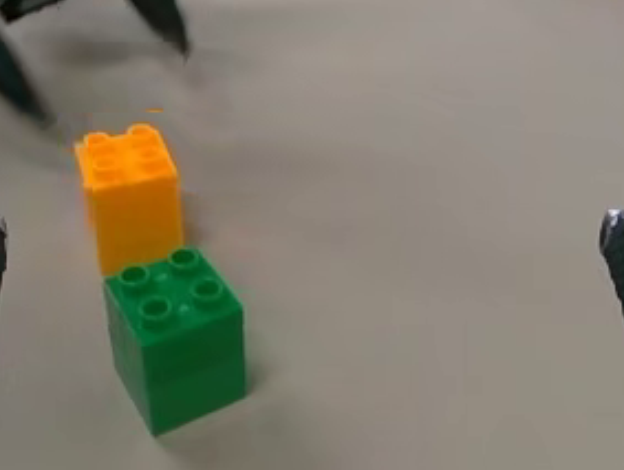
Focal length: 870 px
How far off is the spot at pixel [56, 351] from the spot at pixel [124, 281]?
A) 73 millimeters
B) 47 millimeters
B) 47 millimeters

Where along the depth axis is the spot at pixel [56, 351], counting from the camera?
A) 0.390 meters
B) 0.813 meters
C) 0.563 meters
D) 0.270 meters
D) 0.270 meters

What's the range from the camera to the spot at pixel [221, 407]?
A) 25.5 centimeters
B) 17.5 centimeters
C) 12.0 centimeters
A) 25.5 centimeters

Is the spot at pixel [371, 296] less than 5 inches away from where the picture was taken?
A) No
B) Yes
A) No

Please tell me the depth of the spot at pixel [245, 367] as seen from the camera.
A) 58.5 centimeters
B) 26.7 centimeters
B) 26.7 centimeters

